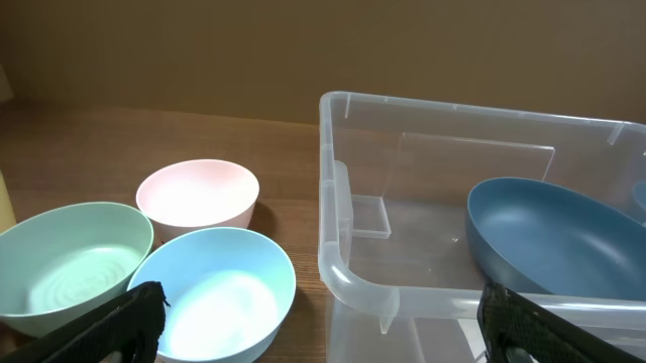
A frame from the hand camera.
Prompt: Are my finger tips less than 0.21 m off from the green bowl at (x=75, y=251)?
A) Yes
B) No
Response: B) No

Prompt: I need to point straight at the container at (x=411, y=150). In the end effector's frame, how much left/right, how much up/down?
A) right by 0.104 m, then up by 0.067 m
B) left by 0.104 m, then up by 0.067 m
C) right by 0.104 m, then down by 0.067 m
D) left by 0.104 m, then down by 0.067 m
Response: C) right by 0.104 m, then down by 0.067 m

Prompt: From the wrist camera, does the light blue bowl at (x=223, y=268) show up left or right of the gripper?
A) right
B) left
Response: B) left

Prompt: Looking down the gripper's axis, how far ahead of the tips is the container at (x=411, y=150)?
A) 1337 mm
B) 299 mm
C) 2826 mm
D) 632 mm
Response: B) 299 mm

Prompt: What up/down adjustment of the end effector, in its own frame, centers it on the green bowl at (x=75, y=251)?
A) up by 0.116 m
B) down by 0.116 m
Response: B) down by 0.116 m

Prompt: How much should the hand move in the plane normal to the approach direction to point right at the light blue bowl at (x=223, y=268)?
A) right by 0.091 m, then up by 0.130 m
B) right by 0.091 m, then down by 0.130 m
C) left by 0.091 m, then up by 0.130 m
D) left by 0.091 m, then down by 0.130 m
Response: D) left by 0.091 m, then down by 0.130 m

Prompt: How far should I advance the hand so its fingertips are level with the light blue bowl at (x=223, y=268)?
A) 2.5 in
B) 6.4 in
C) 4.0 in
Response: B) 6.4 in

